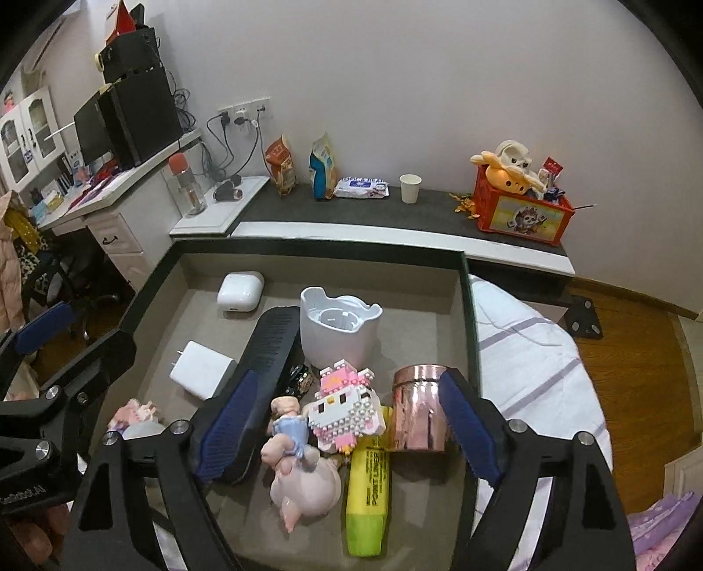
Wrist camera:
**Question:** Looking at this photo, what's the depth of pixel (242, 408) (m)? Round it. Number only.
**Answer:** 0.09

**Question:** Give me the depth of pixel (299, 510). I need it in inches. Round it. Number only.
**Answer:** 4

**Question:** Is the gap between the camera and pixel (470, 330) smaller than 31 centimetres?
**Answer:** Yes

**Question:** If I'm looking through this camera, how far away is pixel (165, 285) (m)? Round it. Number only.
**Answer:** 0.23

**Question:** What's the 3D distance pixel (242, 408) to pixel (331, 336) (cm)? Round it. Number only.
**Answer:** 8

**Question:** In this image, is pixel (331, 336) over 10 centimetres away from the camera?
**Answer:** Yes

